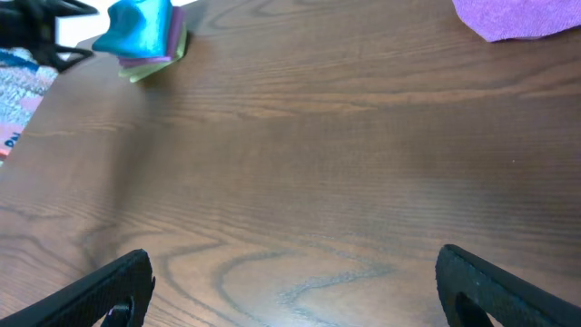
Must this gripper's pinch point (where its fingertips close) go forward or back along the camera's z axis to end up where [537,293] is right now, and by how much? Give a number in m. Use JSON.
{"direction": "back", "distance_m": 0.032}

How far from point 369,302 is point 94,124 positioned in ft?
2.170

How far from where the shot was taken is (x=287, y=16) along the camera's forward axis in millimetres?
507

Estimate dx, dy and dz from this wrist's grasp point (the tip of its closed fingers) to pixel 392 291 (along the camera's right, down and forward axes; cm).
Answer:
(9.5, 8.1, 16.9)

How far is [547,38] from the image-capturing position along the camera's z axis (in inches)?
11.75

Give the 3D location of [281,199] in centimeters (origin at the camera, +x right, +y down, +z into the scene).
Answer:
(-0.7, 4.5, 35.5)

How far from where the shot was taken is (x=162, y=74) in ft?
1.999

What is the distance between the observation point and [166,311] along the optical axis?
0.360 meters

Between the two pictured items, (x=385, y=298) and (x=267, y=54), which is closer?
(x=385, y=298)

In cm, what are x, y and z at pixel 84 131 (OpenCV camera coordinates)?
(-45.4, -6.9, 65.4)

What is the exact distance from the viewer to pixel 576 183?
239 millimetres

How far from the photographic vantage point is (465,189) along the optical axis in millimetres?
273

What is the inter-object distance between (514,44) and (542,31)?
31 millimetres

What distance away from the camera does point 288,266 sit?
316mm

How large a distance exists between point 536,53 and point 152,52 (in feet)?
1.959

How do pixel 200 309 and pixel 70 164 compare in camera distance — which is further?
pixel 70 164

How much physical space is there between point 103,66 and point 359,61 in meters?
0.690

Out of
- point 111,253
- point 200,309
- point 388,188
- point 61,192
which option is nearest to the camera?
point 388,188

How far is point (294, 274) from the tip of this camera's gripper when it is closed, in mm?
230

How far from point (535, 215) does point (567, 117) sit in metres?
0.098

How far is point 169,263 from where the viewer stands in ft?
1.277

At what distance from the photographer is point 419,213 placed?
28.2 centimetres

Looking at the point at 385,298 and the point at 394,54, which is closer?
the point at 385,298

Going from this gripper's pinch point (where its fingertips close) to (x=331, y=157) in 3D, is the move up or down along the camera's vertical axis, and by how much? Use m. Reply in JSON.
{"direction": "up", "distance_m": 0.040}

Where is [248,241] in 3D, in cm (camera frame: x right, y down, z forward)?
(-4.7, 9.4, 35.1)

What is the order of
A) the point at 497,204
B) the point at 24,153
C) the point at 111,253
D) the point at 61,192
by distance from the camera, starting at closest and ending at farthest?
the point at 497,204
the point at 111,253
the point at 61,192
the point at 24,153

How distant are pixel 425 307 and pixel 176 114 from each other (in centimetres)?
46.8
